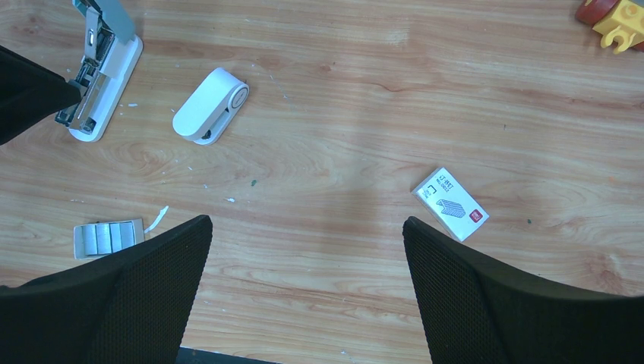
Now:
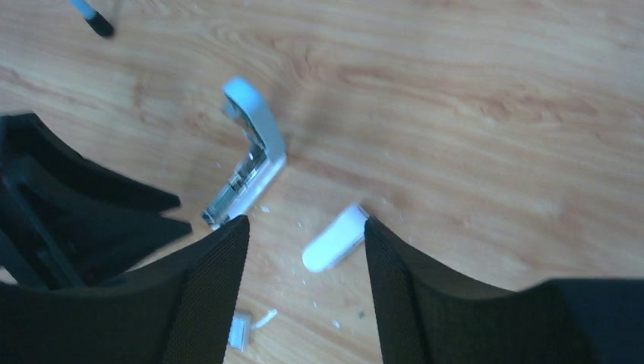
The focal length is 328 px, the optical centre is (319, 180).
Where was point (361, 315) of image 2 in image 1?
[254, 183]
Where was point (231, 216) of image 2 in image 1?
[95, 119]
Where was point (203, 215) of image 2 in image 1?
[57, 120]
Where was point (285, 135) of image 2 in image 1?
[136, 20]
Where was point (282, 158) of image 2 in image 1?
[135, 41]
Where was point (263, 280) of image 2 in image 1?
[146, 179]
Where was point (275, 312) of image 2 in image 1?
[166, 208]
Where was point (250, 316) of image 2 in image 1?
[141, 220]
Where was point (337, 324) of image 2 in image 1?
[232, 200]
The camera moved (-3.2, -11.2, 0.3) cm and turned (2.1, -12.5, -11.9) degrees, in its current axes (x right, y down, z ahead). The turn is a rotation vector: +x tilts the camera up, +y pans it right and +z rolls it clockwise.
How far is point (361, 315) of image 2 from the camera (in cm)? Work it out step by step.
In image 1: (254, 183)
Lens distortion: small
Corrected for the turn = (254, 183) rotated by (-2.1, 12.5, 11.9) degrees = (325, 189)
Parallax in y = 189 - 315 = -126 px
Pixels from centre = 189 - 180 = 9 px
Depth = (focal length · move down - pixels from centre · move ahead) / parallax = (328 · (-11.2) - 9 · 0.3) / (-126) = (-3673.6 - 2.7) / (-126) = -3676.3 / (-126) = 29.2 cm
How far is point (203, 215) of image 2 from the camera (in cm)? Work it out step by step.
In image 1: (57, 120)
Lens distortion: small
Corrected for the turn = (57, 120) rotated by (-2.1, 12.5, 11.9) degrees = (173, 100)
Parallax in y = 100 - 215 = -115 px
Pixels from centre = 100 - 180 = -80 px
Depth = (focal length · move down - pixels from centre · move ahead) / parallax = (328 · (-11.2) - (-80) · 0.3) / (-115) = (-3673.6 - (-24)) / (-115) = -3649.6 / (-115) = 31.7 cm
